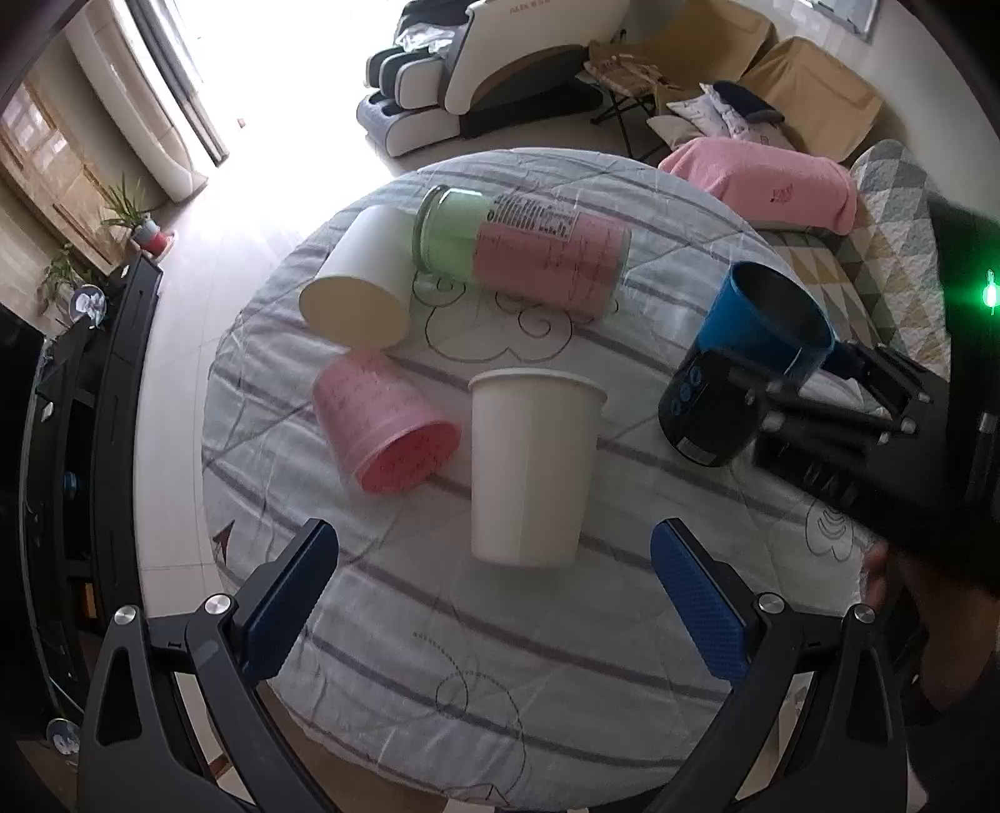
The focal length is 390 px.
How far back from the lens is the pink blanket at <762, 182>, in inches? 21.9 in
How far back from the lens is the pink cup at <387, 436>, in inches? 6.7 in
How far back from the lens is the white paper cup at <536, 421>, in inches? 6.6 in
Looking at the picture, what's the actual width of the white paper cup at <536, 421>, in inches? 2.3 in
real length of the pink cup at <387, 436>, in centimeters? 8.3 cm
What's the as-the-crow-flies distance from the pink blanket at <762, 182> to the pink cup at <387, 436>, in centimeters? 88.6 cm
